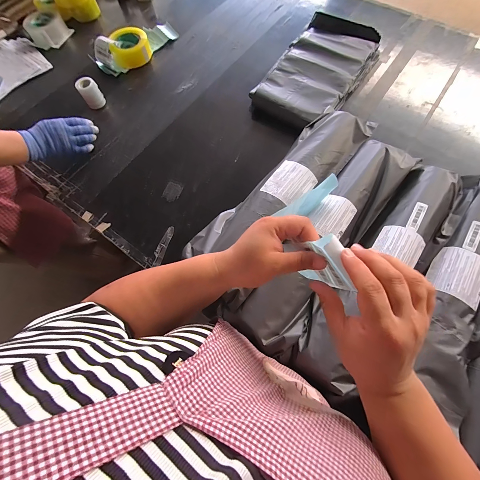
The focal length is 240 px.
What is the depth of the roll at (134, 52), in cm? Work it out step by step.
Opposite edges: (123, 27), (137, 68)
Actual span ≈ 14.1 cm
Span in pixels = √((137 - 123)² + (68 - 27)²) = 43 px
Distance = focal length × actual span / span in pixels = 240 × 14.1 / 43 = 78.7 cm
